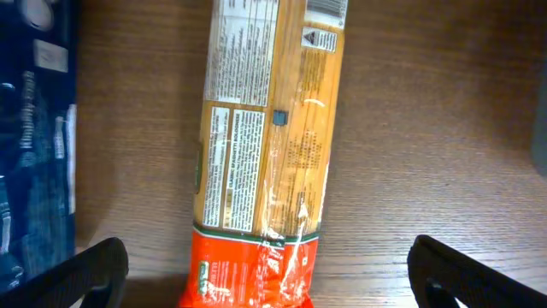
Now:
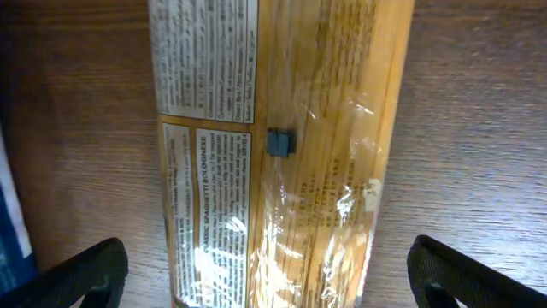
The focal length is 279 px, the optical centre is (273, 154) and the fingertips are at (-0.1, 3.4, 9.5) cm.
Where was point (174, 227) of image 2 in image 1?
[210, 172]
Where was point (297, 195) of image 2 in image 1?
[287, 148]
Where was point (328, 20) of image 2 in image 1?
[305, 60]
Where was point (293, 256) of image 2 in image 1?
[284, 185]
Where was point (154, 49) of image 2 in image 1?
[213, 66]
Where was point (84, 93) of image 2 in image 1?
[142, 94]
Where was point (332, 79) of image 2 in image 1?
[306, 87]
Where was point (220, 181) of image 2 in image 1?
[244, 140]
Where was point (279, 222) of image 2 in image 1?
[277, 163]
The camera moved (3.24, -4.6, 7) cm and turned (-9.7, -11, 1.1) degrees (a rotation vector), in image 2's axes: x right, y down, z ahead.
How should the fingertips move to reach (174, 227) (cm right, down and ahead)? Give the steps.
In image 1: (210, 172)
Lens distortion: small
Corrected for the turn = (210, 172) rotated by (9.7, 11, -1.1) degrees = (265, 125)
Parallax in y = 125 - 227 = -102 px
Pixels from centre = 125 - 154 = -29 px
Depth = (focal length * move down - pixels from centre * move ahead) / parallax = (279 * (-4.6) - (-29) * 7) / (-102) = (-1283.4 - (-203)) / (-102) = -1080.4 / (-102) = 10.6 cm
Right of the camera = (x - centre x) * depth / focal length = (174 - 273) * 10.6 / 279 = -3.8 cm
Down from the camera = (y - centre y) * depth / focal length = (227 - 154) * 10.6 / 279 = 2.8 cm
From the fingertips = (right, down, depth) - fingertips = (-3.8, 2.8, 10.6) - (-0.1, 3.4, 9.5) = (-3.7, -0.6, 1.1) cm
Between the fingers? maybe
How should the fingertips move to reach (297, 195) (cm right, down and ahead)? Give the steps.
In image 1: (287, 148)
Lens distortion: small
Corrected for the turn = (287, 148) rotated by (9.7, 11, -1.1) degrees = (342, 98)
Parallax in y = 98 - 195 = -97 px
Pixels from centre = 98 - 154 = -56 px
Depth = (focal length * move down - pixels from centre * move ahead) / parallax = (279 * (-4.6) - (-56) * 7) / (-97) = (-1283.4 - (-392)) / (-97) = -891.4 / (-97) = 9.2 cm
Right of the camera = (x - centre x) * depth / focal length = (297 - 273) * 9.2 / 279 = 0.8 cm
Down from the camera = (y - centre y) * depth / focal length = (195 - 154) * 9.2 / 279 = 1.4 cm
From the fingertips = (right, down, depth) - fingertips = (0.8, 1.4, 9.2) - (-0.1, 3.4, 9.5) = (0.9, -2.0, -0.3) cm
Between the fingers? no
